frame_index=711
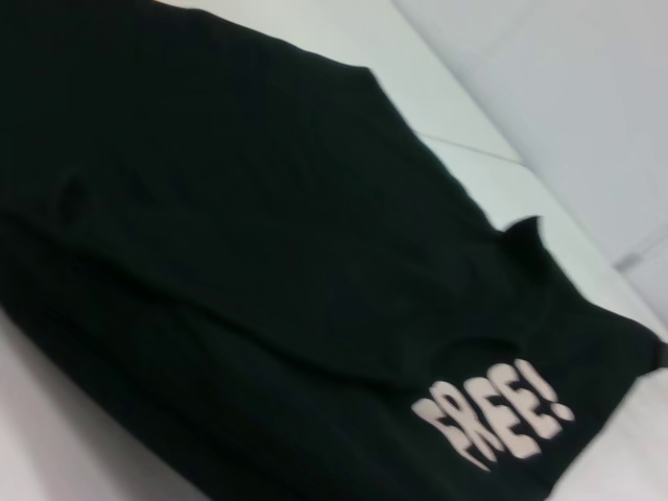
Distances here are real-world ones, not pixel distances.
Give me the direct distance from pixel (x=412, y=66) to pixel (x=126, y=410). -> Measured in 3D, the distance from pixel (x=412, y=66) to pixel (x=126, y=410) is 74.9 centimetres.
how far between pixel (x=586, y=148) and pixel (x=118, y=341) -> The direct distance between pixel (x=586, y=148) and pixel (x=118, y=341) works out to 81.9 centimetres.
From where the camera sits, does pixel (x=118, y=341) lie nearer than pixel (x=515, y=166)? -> Yep
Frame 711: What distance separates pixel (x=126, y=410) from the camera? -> Seen from the camera, pixel (x=126, y=410) lies at a depth of 21.3 centimetres.
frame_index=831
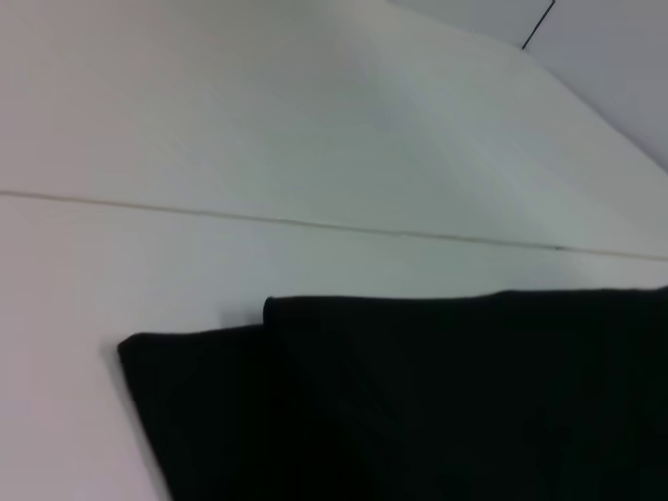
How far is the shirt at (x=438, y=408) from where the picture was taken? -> The depth of the shirt at (x=438, y=408) is 29.7 centimetres.
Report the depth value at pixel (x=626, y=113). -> The image puts pixel (x=626, y=113) at a depth of 101.0 centimetres.
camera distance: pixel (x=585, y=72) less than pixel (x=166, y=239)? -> Nope
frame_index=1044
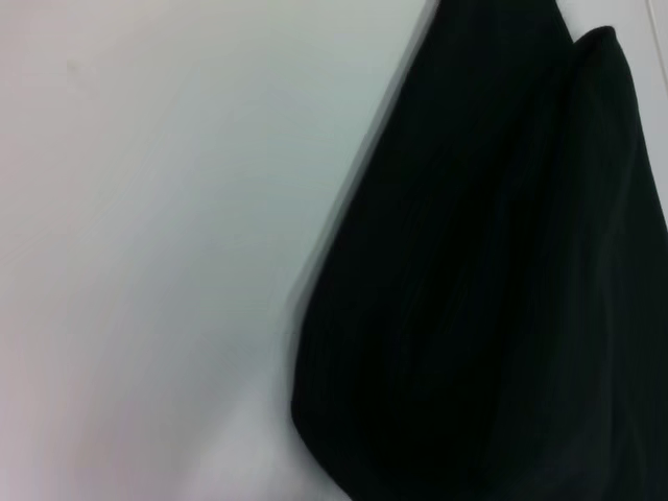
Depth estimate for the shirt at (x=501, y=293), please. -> The estimated depth of the shirt at (x=501, y=293) from the camera is 19.1 centimetres.
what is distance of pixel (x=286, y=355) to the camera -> The z-distance from the camera to pixel (x=286, y=355) is 15.9 centimetres.
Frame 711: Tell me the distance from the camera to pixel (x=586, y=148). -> Pixel (x=586, y=148) has a depth from the camera of 89.0 centimetres.
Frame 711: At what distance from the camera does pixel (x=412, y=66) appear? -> The camera sees pixel (x=412, y=66) at a depth of 87.0 centimetres.
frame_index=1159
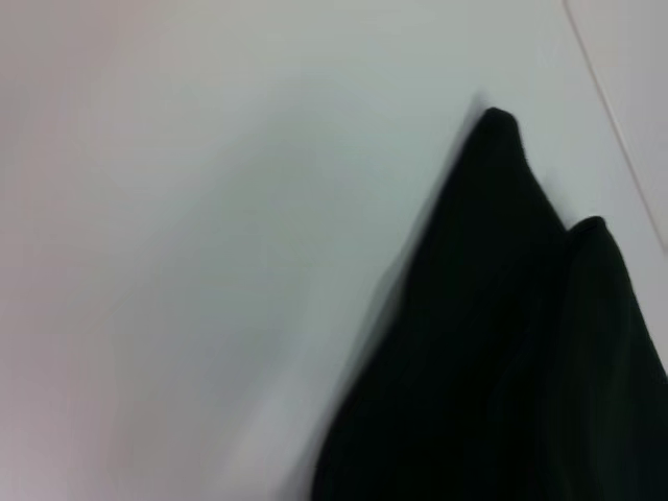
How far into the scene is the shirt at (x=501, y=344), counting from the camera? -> The shirt at (x=501, y=344) appears at a camera distance of 22.6 centimetres.
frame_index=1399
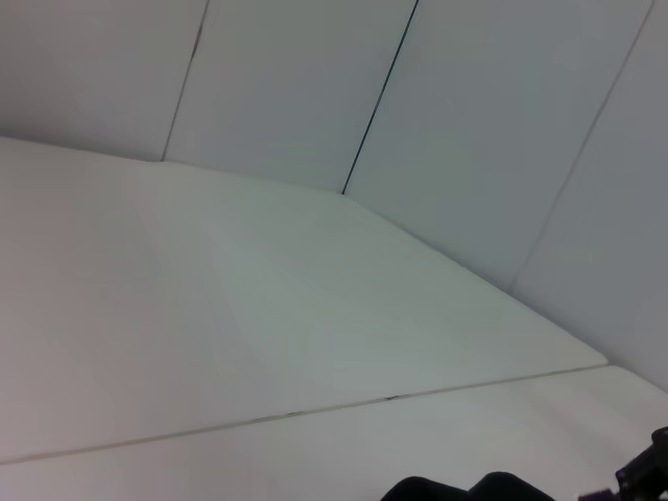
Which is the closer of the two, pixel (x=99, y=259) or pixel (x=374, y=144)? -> Checking pixel (x=99, y=259) against pixel (x=374, y=144), the one with less depth is pixel (x=99, y=259).
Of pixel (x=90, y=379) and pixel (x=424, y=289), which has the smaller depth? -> Of pixel (x=90, y=379) and pixel (x=424, y=289), the shallower in depth is pixel (x=90, y=379).
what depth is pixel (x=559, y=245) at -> The z-distance from the camera to pixel (x=559, y=245) is 92.2 centimetres.
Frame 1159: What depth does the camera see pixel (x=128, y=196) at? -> Pixel (x=128, y=196) has a depth from the camera of 13.8 centimetres.
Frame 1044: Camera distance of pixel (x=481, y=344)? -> The depth of pixel (x=481, y=344) is 18.3 centimetres.
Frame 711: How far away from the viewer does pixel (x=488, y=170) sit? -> Along the camera's viewing axis, pixel (x=488, y=170) is 77.8 centimetres out.
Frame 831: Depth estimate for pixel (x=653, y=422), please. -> The range from the camera to pixel (x=653, y=422) is 37.8 centimetres.
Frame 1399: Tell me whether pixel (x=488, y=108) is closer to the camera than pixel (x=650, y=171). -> Nope
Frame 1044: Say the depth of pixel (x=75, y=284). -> The camera is separated from pixel (x=75, y=284) by 11.6 centimetres.
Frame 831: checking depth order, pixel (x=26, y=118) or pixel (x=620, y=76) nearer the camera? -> Comparing how far pixel (x=26, y=118) and pixel (x=620, y=76) are from the camera, the nearer is pixel (x=26, y=118).
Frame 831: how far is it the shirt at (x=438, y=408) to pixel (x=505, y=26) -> Going straight from the shirt at (x=438, y=408) to pixel (x=505, y=26) covers 95.4 centimetres.
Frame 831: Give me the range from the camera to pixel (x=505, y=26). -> From where the picture was taken, pixel (x=505, y=26) is about 109.4 centimetres away.
